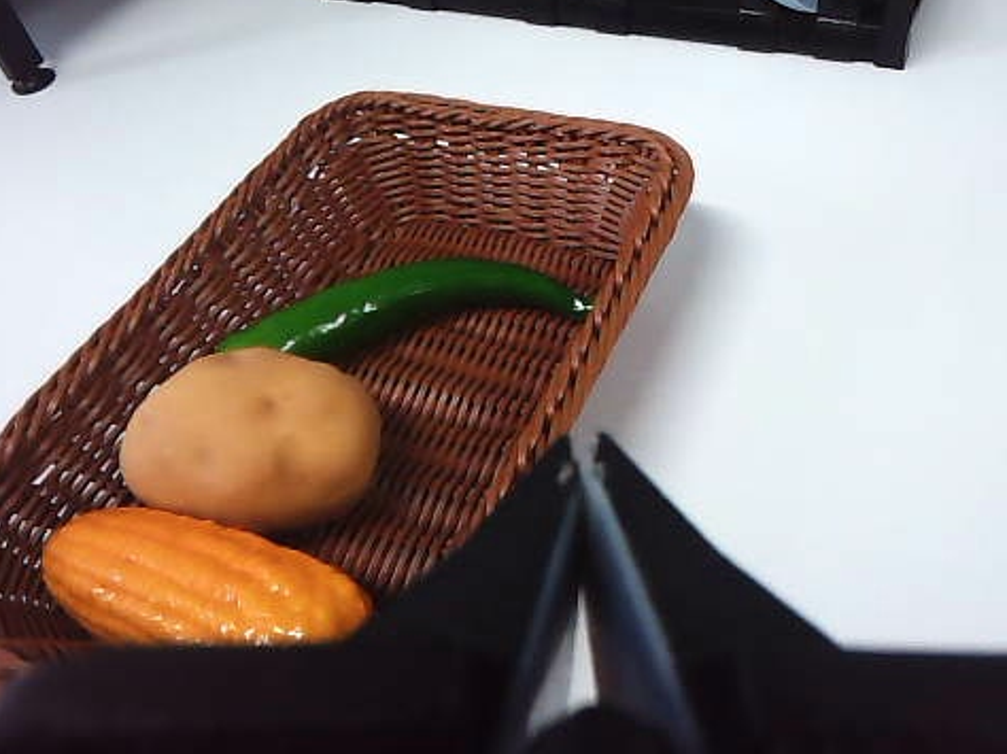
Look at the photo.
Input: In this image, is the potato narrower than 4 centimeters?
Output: Nope.
